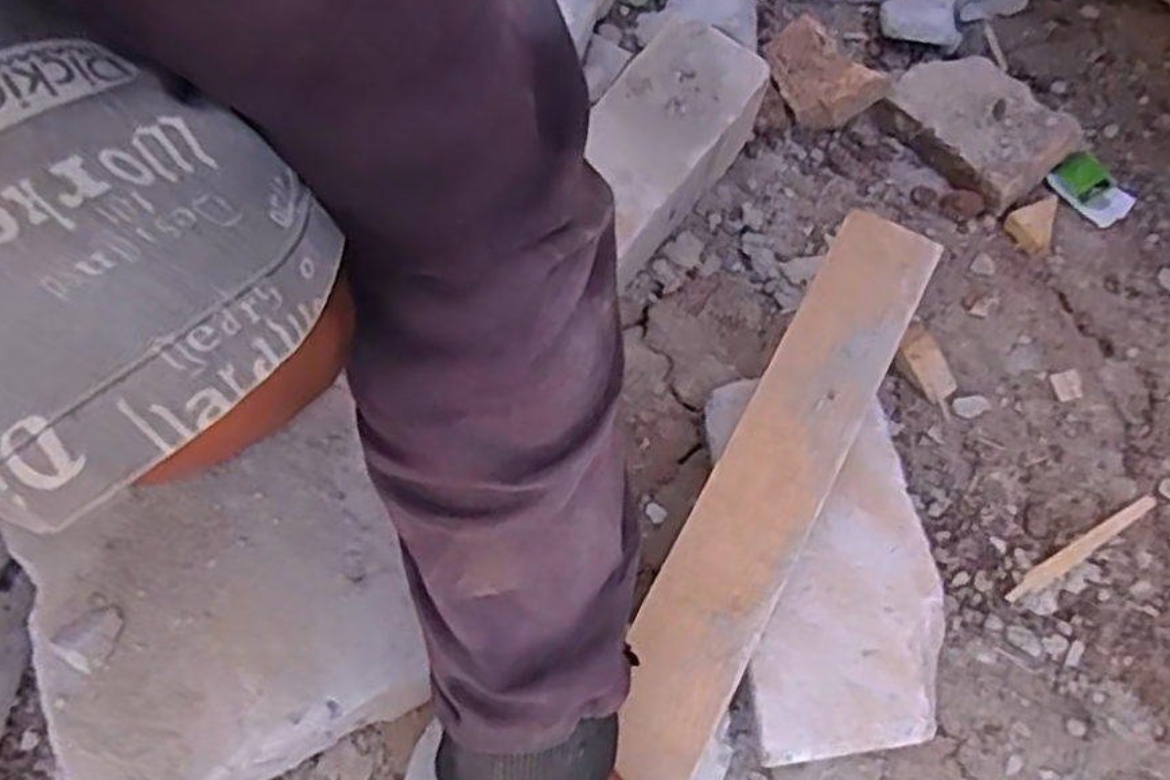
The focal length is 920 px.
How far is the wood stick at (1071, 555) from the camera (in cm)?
57.0
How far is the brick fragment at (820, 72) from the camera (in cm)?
68.9
